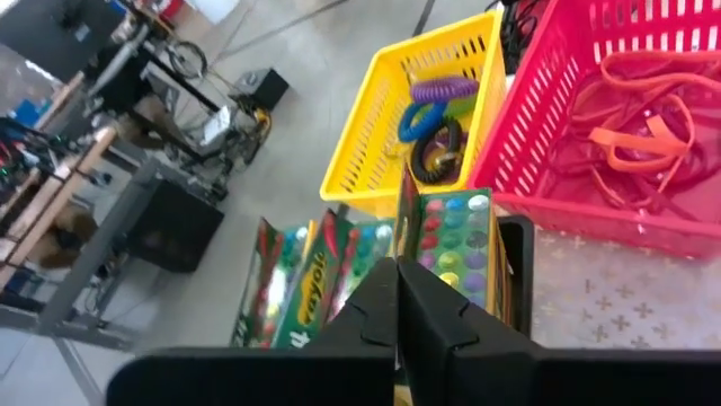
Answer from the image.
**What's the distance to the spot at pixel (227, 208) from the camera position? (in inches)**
104.0

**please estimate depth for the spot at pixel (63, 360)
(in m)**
2.739

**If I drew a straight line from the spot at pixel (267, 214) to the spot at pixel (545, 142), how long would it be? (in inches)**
85.3

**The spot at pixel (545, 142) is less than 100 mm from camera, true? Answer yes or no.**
No

